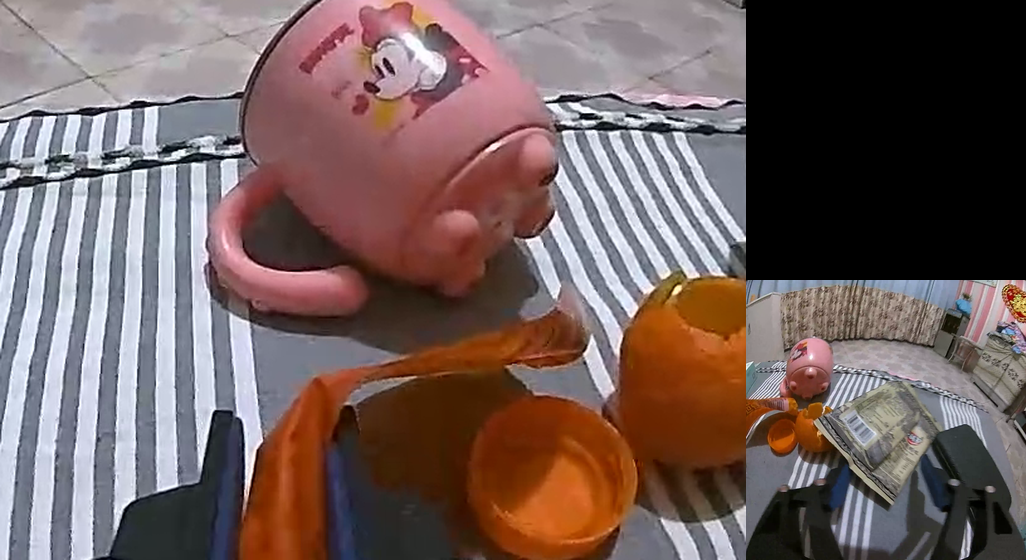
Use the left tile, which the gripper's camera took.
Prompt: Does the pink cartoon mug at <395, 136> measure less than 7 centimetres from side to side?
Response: no

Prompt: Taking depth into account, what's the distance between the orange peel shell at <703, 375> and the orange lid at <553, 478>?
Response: I get 4.2 centimetres.

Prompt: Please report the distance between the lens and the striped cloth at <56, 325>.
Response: 21.1 centimetres from the camera.

